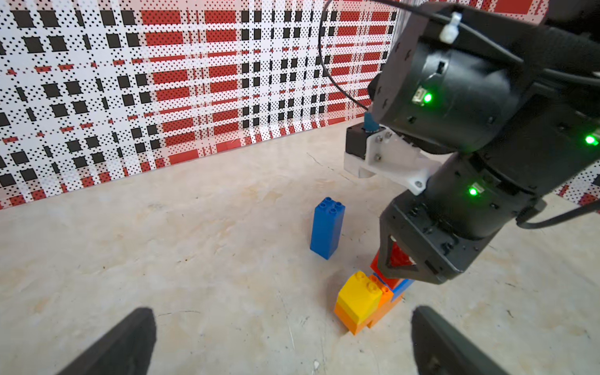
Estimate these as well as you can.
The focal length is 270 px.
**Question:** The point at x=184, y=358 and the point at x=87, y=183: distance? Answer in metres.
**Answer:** 0.429 m

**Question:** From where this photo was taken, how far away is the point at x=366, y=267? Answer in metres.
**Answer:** 0.402 m

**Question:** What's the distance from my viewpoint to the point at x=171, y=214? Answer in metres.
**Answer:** 0.448 m

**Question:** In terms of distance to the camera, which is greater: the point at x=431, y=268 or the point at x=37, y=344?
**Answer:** the point at x=37, y=344

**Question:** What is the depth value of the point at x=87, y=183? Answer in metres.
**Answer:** 0.517 m

